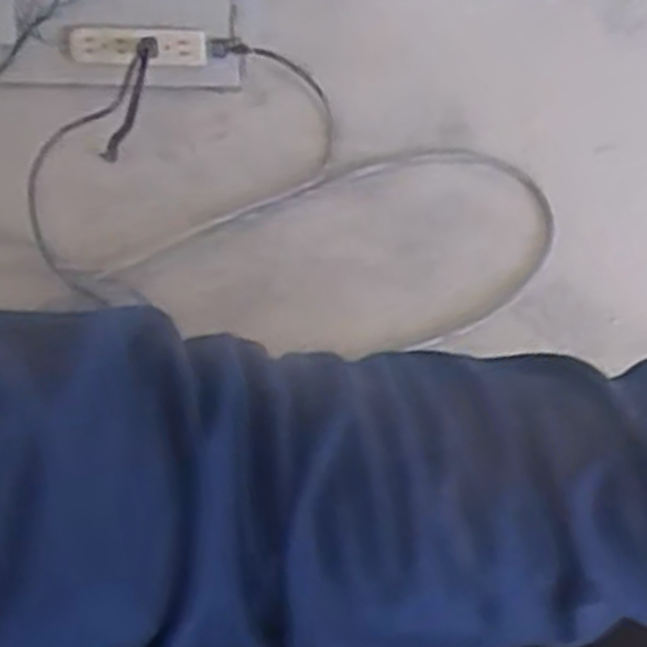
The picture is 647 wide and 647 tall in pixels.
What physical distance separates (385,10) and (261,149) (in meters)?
0.275

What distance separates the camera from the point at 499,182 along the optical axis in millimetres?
1137

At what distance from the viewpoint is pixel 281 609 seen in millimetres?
307

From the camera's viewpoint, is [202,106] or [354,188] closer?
[354,188]

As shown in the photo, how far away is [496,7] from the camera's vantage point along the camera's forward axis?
133.3 cm

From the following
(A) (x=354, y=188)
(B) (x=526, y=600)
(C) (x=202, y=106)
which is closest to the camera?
(B) (x=526, y=600)

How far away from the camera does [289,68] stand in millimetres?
1245

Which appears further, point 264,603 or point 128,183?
point 128,183

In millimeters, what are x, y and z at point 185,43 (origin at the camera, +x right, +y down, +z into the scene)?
(-172, -356, 1260)

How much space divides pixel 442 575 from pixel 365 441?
4.6 centimetres

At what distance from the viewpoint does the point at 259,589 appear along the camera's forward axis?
300 millimetres

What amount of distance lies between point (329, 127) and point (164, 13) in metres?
0.247

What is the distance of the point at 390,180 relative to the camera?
115.5cm

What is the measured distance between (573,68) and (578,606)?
109.5 cm

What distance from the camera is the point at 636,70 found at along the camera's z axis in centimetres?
124.1

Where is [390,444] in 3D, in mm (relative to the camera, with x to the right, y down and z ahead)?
(21, 37, 293)

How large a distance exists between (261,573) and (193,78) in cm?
105.7

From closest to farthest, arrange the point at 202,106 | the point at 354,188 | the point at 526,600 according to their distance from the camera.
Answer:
the point at 526,600
the point at 354,188
the point at 202,106

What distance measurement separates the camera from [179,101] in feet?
4.181

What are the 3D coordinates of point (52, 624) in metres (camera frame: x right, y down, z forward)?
(-0.074, 0.083, 0.280)

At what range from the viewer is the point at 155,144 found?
4.146ft

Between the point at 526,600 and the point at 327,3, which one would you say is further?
the point at 327,3

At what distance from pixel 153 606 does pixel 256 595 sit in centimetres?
3.0
